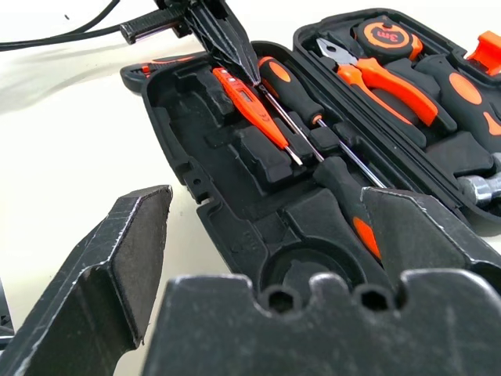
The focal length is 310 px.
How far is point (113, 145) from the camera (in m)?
0.260
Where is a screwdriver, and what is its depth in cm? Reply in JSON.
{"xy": [301, 94], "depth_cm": 25.6}
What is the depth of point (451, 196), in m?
0.200
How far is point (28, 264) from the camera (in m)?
0.202
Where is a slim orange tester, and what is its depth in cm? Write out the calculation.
Location: (254, 110)
Opposite edges: (250, 122), (266, 110)
Apparent span = sqrt((266 - 250)**2 + (122 - 110)**2) = 20 px
Physical span ~ 1.6 cm
Distance from the camera = focal length * physical span / apparent span = 310 * 1.6 / 20 = 24.8 cm
